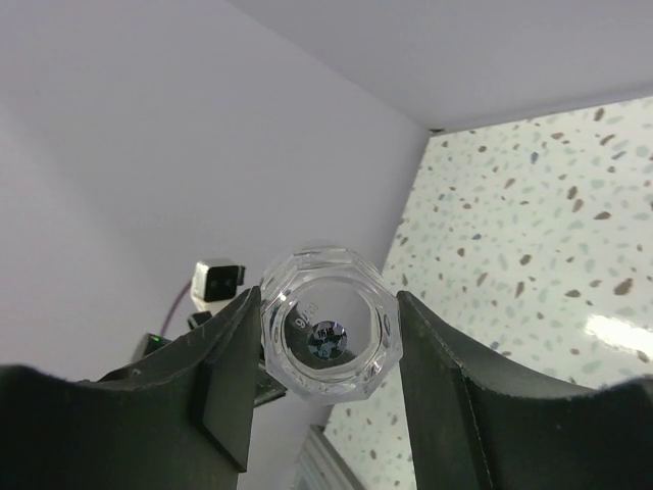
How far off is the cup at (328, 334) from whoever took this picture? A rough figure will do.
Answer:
Approx. 5 inches.
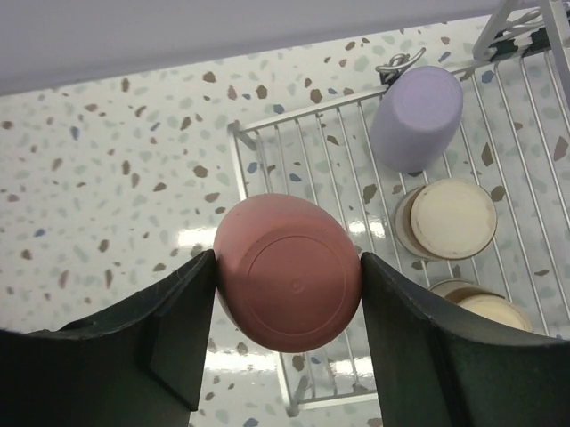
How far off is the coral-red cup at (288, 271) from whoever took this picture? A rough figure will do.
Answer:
Approx. 5 inches.
